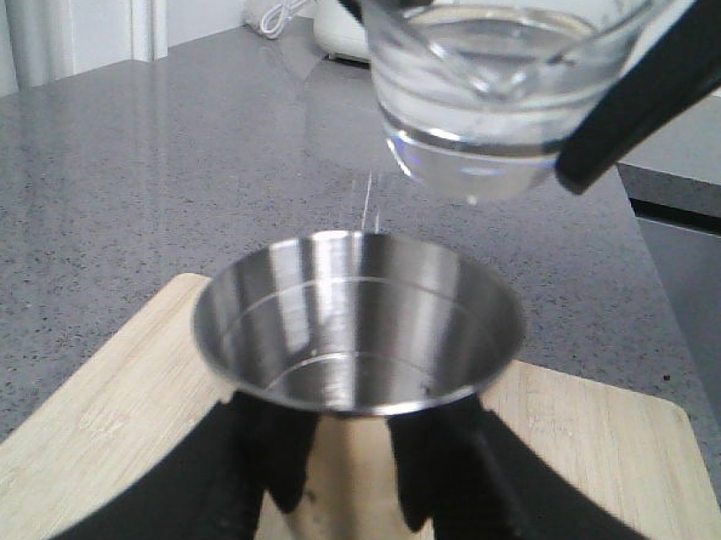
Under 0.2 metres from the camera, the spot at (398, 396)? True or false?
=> true
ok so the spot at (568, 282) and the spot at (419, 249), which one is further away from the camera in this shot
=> the spot at (568, 282)
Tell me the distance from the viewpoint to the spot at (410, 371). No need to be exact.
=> around 0.11 metres
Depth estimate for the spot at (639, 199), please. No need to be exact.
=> around 0.72 metres
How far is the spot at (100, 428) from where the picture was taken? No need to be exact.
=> around 0.24 metres
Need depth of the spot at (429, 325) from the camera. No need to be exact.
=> around 0.10 metres
